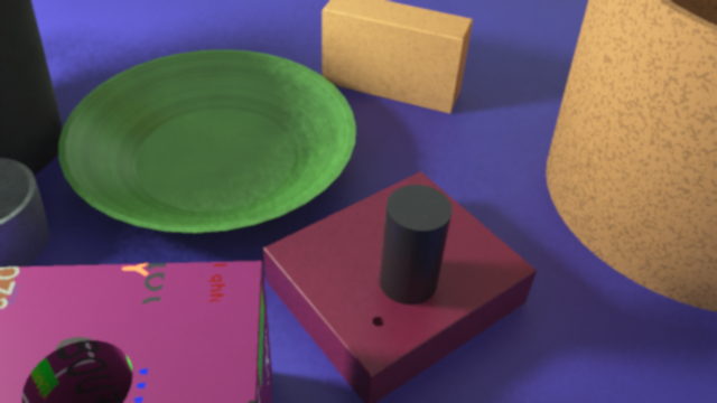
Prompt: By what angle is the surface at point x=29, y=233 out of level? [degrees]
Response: 86

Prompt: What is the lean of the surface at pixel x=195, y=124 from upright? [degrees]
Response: 90

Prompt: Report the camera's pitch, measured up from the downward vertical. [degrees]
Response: 46

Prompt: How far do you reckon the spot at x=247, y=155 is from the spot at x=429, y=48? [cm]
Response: 12

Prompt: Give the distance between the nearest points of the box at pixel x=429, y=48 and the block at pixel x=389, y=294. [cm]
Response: 8

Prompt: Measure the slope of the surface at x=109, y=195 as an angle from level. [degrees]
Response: 37

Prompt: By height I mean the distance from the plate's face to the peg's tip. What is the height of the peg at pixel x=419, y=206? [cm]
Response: 4

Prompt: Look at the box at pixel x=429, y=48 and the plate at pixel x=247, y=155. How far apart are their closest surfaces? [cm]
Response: 2

